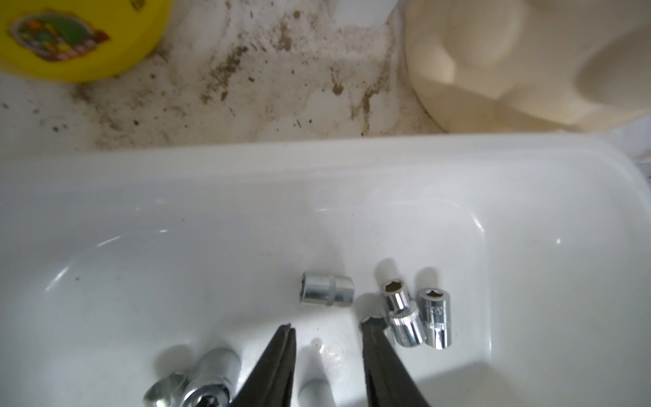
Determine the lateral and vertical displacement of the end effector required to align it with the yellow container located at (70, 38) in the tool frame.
Move 65 mm to the left and 98 mm up to align with the yellow container.
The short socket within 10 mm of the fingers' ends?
no
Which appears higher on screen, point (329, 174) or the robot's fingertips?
Point (329, 174) is higher in the camera image.
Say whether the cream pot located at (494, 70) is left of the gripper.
no
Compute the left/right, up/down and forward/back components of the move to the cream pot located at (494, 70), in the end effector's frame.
In the gripper's frame, the offset from the fingertips to the cream pot located at (494, 70) is 54 mm to the right, 92 mm up and 23 mm forward.
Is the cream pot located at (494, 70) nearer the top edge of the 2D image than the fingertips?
Yes.
